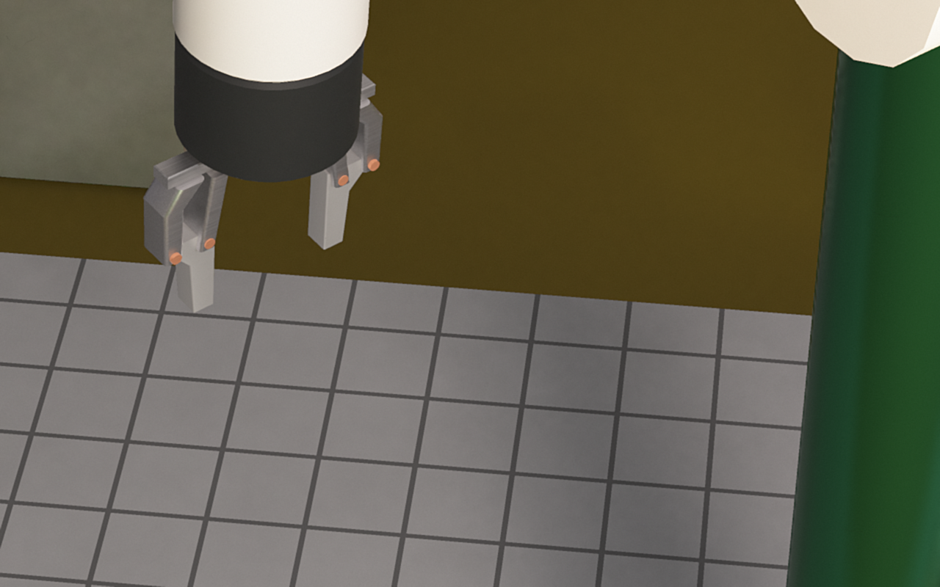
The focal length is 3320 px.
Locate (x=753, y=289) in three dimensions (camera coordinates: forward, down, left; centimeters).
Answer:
(251.1, -0.3, -21.4)

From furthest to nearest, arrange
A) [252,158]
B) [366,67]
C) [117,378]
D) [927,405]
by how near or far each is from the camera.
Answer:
[366,67]
[117,378]
[252,158]
[927,405]

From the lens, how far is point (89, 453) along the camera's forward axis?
4.791 feet

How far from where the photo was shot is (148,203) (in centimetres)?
121.7

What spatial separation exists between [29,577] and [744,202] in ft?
4.143

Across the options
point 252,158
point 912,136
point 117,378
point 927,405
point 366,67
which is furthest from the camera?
point 366,67

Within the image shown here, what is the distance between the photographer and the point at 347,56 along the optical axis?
1.180m

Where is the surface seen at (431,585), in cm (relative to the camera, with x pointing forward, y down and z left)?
(140.3, 12.3, 1.6)

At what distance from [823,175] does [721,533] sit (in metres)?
1.213

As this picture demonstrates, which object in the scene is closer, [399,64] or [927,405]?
[927,405]

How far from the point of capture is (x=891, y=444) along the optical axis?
0.915 metres

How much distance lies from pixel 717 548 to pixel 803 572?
451 mm

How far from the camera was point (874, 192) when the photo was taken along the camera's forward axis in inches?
33.92

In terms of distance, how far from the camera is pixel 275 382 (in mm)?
1495

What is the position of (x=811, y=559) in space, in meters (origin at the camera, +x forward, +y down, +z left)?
(0.961, 0.077, -0.099)

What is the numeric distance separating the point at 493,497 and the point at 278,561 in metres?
0.100

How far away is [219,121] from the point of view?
3.899 feet

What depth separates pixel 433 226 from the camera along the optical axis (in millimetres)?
2563

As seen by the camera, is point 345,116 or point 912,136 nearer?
point 912,136

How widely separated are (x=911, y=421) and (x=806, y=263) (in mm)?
1633

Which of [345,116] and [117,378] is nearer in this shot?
[345,116]

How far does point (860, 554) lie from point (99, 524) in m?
0.554

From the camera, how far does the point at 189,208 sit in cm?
123.2
